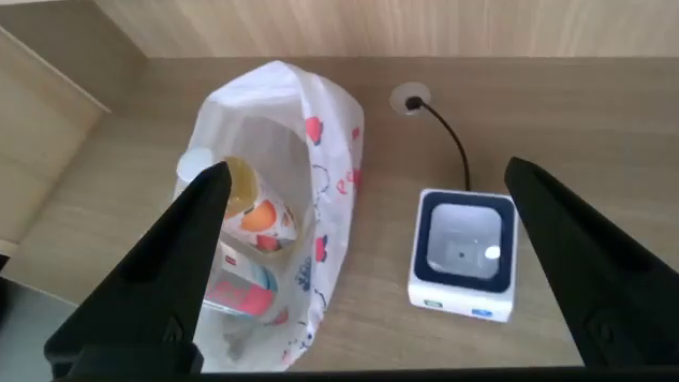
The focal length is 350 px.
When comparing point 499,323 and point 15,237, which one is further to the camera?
point 15,237

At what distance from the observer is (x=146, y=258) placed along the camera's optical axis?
0.257 ft

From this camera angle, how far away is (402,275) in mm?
392

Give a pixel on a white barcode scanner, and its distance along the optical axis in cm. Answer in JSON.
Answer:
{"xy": [465, 253], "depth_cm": 32.7}

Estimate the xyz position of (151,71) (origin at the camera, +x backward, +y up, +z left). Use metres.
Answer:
(-0.703, 0.243, 0.380)

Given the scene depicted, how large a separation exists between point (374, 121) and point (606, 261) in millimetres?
441

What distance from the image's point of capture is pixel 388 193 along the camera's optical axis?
0.444 metres

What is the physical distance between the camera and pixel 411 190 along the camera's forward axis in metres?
0.438

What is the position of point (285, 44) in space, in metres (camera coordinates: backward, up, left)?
(-0.587, 0.247, 0.090)

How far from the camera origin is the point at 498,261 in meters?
0.316

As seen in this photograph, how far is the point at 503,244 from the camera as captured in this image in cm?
31.8

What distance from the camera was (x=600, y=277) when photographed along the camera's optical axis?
0.074m

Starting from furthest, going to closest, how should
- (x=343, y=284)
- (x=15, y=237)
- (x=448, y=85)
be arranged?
(x=15, y=237), (x=448, y=85), (x=343, y=284)

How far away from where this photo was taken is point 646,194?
1.205 ft

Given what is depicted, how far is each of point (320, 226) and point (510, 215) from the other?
18.7 cm

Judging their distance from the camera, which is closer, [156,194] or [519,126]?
[519,126]

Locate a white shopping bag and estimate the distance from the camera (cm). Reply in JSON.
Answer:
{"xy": [318, 137], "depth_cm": 37.5}

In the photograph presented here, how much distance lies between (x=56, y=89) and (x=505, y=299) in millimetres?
763

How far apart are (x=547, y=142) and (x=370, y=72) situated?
0.271m
